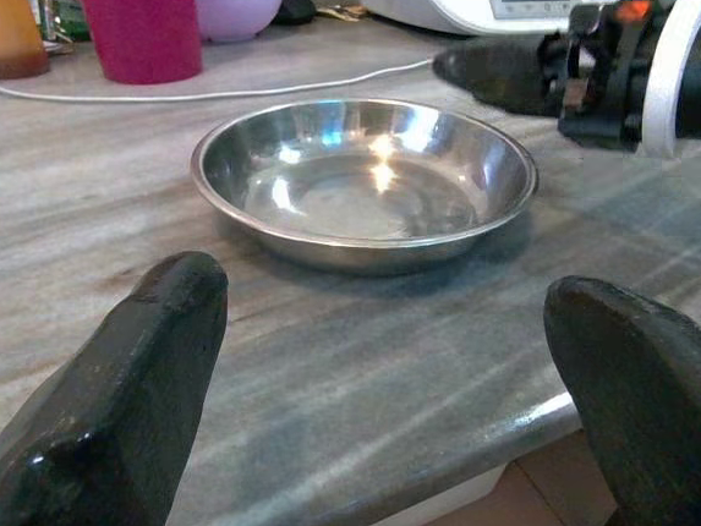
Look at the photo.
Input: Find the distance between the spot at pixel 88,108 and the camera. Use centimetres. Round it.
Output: ~34 cm
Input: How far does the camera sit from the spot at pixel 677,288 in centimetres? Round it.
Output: ~20 cm
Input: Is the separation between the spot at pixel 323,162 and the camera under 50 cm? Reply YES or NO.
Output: YES
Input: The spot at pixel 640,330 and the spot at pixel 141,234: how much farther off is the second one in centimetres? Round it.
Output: ~15 cm
